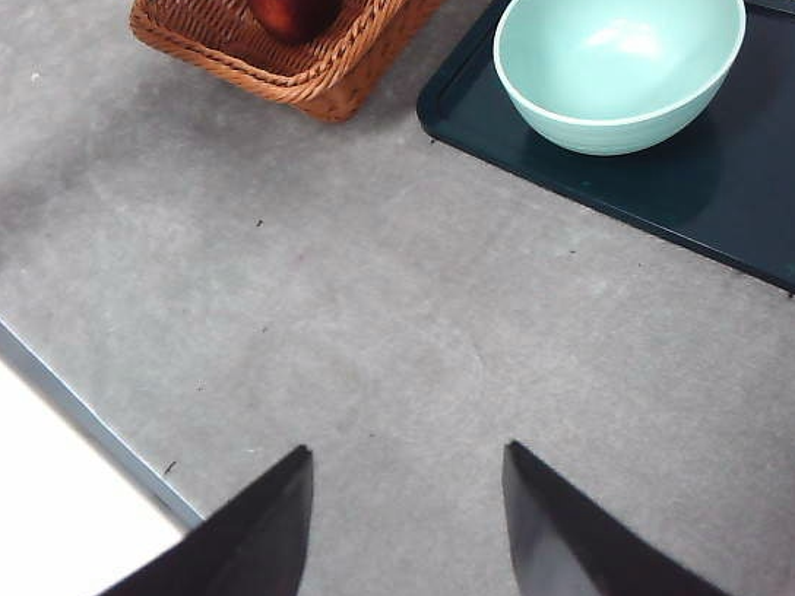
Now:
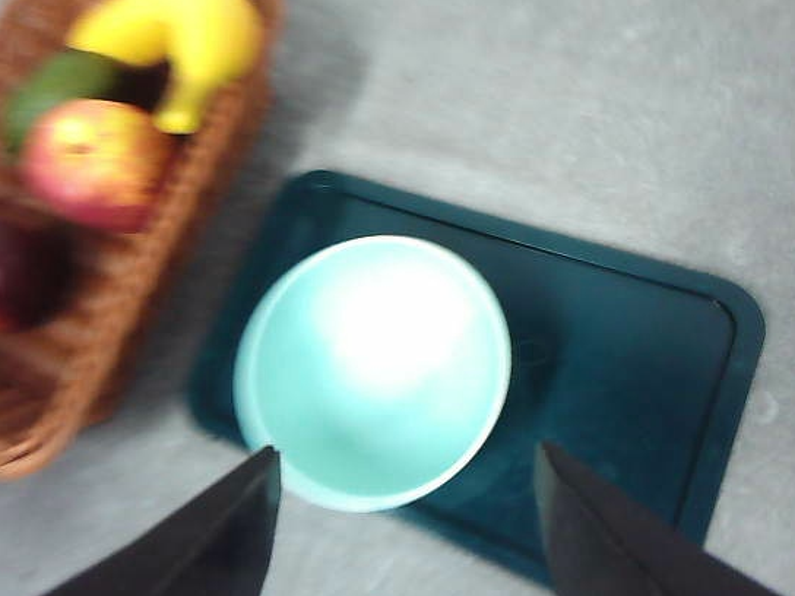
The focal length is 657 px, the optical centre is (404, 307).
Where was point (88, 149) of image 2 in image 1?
out of view
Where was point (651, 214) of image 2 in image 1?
out of view
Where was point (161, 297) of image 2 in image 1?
[415, 27]
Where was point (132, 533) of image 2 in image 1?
[355, 199]
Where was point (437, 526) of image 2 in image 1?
[634, 209]
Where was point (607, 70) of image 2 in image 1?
out of view
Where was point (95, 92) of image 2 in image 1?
out of view
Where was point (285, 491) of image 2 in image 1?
[494, 181]
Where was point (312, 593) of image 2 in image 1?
[505, 253]
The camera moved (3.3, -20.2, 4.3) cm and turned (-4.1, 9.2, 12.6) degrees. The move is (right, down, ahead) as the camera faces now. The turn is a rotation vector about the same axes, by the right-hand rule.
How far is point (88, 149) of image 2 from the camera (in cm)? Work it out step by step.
Same point in image 1: out of view, so can't triangulate
Depth by eye ~ 33.9 cm
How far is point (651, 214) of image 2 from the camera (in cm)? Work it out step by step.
Same point in image 1: out of view, so can't triangulate
Depth by eye ~ 34.1 cm
